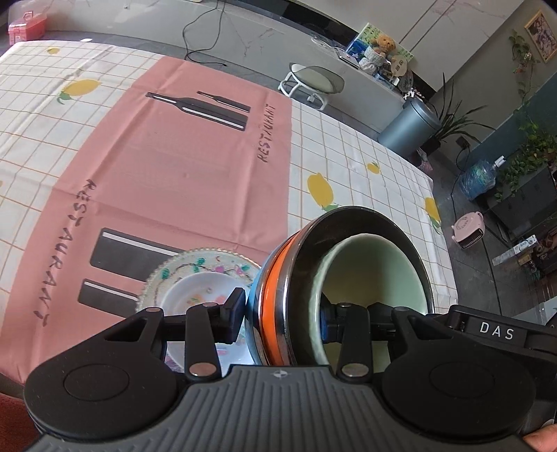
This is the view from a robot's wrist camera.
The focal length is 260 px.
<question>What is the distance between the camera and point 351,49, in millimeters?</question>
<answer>1312mm</answer>
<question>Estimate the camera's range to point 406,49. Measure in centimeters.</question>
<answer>124.0cm</answer>
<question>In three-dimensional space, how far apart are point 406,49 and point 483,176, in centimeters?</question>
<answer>131.6cm</answer>
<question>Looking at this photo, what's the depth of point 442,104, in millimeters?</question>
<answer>1495mm</answer>
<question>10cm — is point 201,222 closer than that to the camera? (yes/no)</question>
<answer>no</answer>
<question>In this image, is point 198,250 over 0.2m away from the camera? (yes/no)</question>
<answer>yes</answer>
